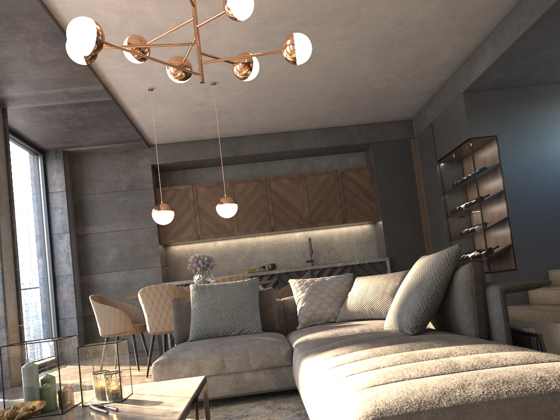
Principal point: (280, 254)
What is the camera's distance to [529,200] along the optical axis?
5.74m

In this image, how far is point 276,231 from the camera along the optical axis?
7453mm

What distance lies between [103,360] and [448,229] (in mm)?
5773

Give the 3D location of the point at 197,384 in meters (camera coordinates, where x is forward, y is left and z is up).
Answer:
(1.97, 0.34, -0.53)

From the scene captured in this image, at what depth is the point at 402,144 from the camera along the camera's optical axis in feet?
24.5

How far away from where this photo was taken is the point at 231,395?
113 inches

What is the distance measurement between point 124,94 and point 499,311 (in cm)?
480

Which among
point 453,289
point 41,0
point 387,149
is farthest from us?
point 387,149

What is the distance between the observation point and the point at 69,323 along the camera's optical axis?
673 cm

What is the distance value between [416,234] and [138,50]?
203 inches

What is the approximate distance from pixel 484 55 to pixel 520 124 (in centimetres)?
110

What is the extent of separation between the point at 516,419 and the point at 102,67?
4.88 m

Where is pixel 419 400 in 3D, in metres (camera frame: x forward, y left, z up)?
(1.23, -0.36, -0.37)

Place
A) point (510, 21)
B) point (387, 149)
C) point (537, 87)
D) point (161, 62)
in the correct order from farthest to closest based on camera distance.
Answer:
point (387, 149), point (537, 87), point (510, 21), point (161, 62)

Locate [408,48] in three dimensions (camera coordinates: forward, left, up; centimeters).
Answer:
(516, -137, 220)

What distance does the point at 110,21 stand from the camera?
13.3ft

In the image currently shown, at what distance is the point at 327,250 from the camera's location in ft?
25.6

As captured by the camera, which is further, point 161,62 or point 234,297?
point 234,297

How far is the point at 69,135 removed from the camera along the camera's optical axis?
6.40 metres

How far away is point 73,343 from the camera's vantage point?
1861 millimetres

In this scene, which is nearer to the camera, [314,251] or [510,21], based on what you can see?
[510,21]

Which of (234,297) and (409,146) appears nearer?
(234,297)

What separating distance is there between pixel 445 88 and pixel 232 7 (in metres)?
4.19
